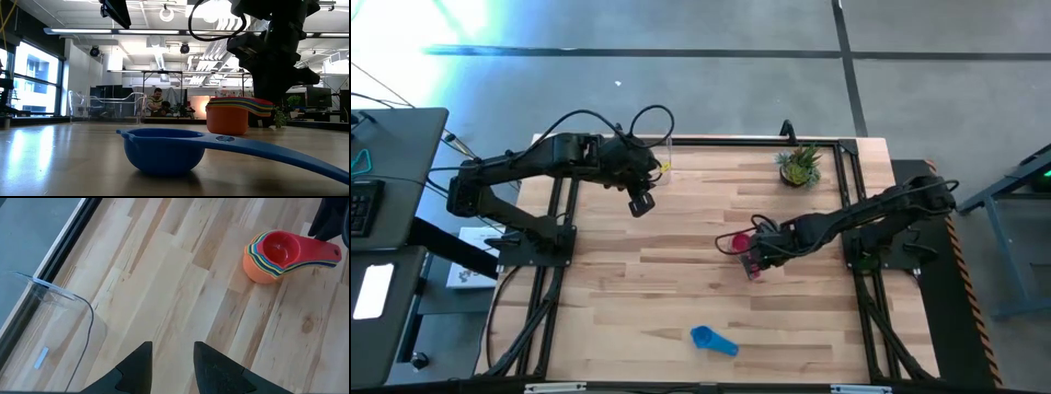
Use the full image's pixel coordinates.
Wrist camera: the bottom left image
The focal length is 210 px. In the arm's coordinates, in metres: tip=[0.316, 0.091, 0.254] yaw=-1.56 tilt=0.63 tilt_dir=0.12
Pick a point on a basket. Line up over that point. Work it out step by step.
Basket: pixel (46, 336)
Spot straight below the gripper: (175, 368)
Offset right in the picture ≈ -0.239 m
Offset up in the picture ≈ 0.058 m
Picture right, in the arm's axes = (cos(yaw), sin(yaw)) = (cos(-1.56), sin(-1.56)) = (0.011, -1.000)
Picture up, in the arm's axes = (-sin(yaw), cos(yaw)) = (1.000, 0.011)
Move = offset right · picture right + offset up · picture up = -0.239 · (0.011, -1.000) + 0.058 · (1.000, 0.011) = (0.055, 0.240) m
New position = tip + move = (0.316, 0.091) + (0.055, 0.240) = (0.371, 0.331) m
Distance to move = √(0.055² + 0.240²) = 0.246 m
Lined up already (within 0.02 m)? 0.246 ≥ 0.02, so no
